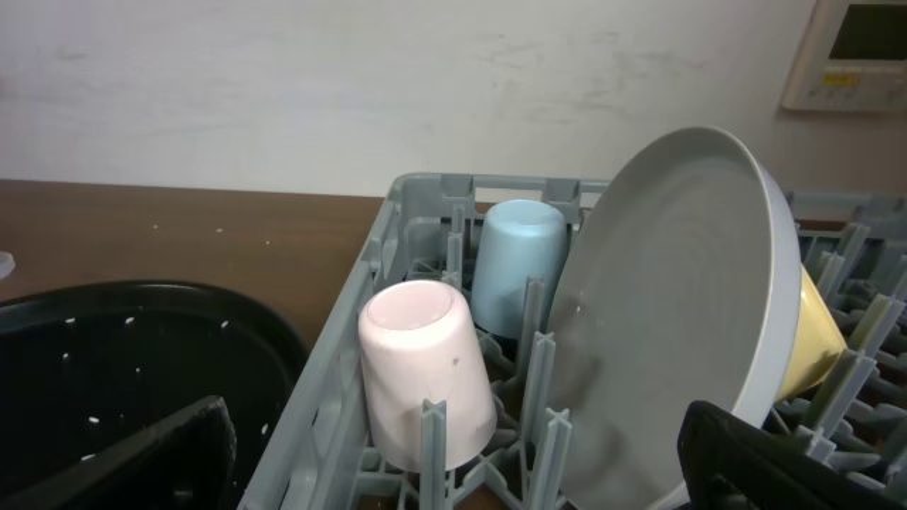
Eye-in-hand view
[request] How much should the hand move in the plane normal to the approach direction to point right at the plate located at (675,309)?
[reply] right: 4.3 inches, down: 1.8 inches
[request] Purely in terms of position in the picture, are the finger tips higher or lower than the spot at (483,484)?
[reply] higher
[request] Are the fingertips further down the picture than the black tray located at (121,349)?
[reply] yes
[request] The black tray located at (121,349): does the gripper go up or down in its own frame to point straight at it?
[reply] down
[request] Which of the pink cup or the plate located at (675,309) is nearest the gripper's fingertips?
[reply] the pink cup
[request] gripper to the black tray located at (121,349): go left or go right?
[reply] left
